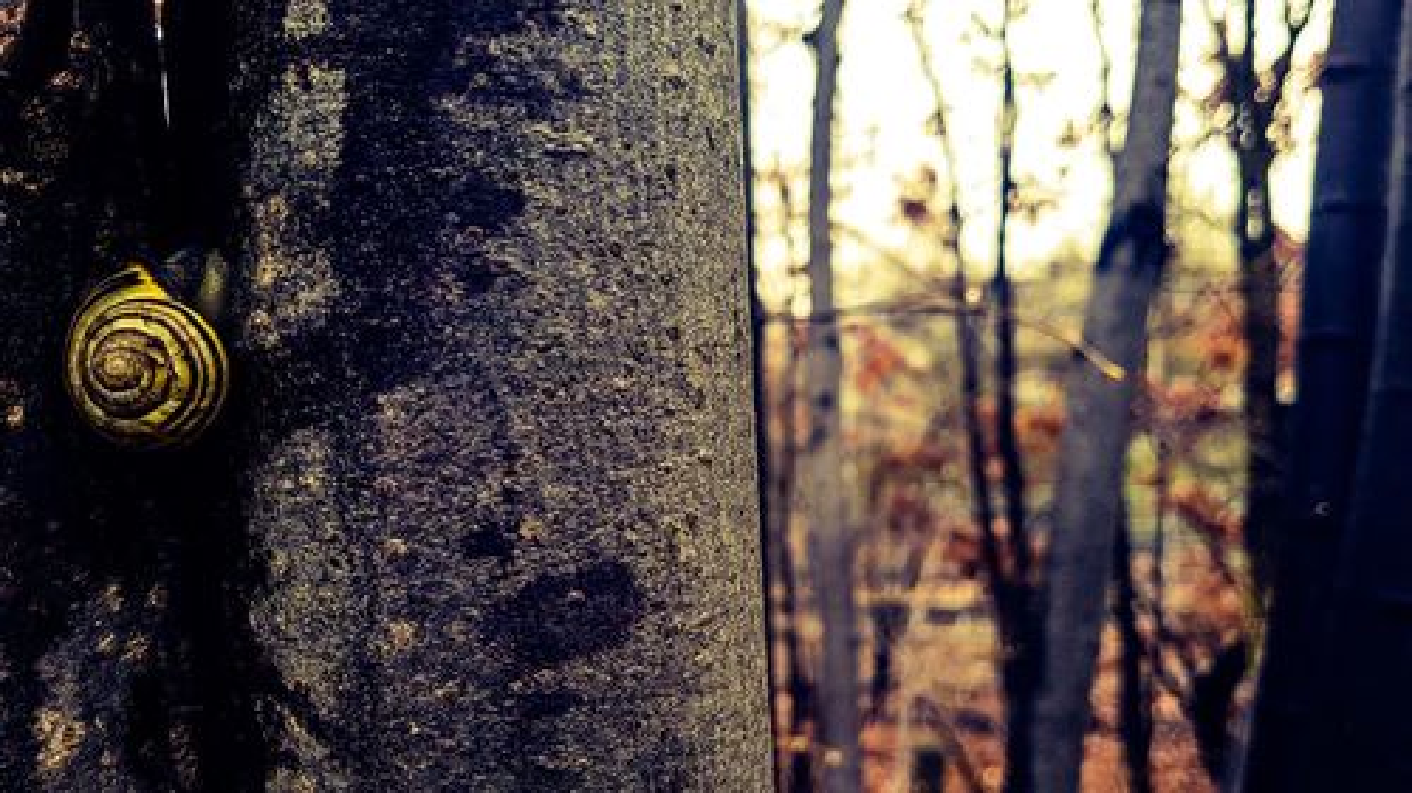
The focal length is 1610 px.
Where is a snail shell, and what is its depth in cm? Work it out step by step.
Position in the image: (145, 365)
Opposite edges: (100, 283), (190, 441)
Span in the image = sqrt((190 - 100)**2 + (441 - 283)**2) = 182 px
Real span ~ 2.1 cm
Distance = focal length * real span / span in the image = 1610 * 2.1 / 182 = 18.6 cm
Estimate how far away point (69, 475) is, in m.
0.188
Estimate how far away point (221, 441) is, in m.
0.187
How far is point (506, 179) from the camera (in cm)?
18.3
